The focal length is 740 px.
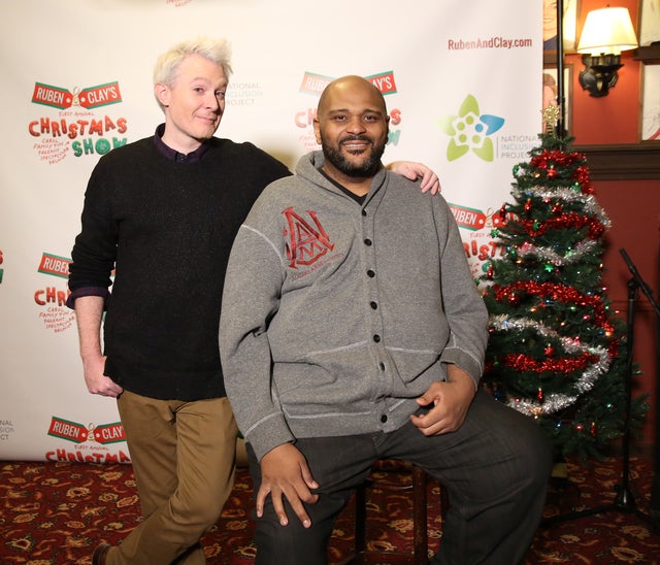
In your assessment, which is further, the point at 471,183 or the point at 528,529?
the point at 471,183

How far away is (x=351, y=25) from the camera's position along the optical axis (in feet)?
11.7

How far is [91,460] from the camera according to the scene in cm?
402

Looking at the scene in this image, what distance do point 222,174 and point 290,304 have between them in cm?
50

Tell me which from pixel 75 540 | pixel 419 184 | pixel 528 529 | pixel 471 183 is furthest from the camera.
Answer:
pixel 471 183

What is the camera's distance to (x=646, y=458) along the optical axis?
3.91 metres

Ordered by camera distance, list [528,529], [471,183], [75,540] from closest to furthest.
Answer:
1. [528,529]
2. [75,540]
3. [471,183]

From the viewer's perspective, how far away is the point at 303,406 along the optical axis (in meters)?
2.00

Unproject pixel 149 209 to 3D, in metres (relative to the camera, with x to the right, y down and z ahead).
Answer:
(-0.53, -0.21, 2.17)

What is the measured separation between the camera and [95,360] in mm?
2275

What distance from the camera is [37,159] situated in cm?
382

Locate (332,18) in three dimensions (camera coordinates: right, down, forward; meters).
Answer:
(0.01, -1.27, 3.57)

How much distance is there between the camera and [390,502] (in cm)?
337

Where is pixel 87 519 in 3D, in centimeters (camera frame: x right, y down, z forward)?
(-107, 104, 326)

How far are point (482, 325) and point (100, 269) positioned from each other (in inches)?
46.7

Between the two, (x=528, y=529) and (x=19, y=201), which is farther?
(x=19, y=201)

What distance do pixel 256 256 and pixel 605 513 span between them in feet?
6.97

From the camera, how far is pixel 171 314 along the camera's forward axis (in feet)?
7.16

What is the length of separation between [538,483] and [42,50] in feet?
10.5

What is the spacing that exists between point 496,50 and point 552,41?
520mm

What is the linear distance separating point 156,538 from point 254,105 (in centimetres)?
221

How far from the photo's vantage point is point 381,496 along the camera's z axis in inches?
136

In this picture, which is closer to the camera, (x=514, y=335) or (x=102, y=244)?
(x=102, y=244)
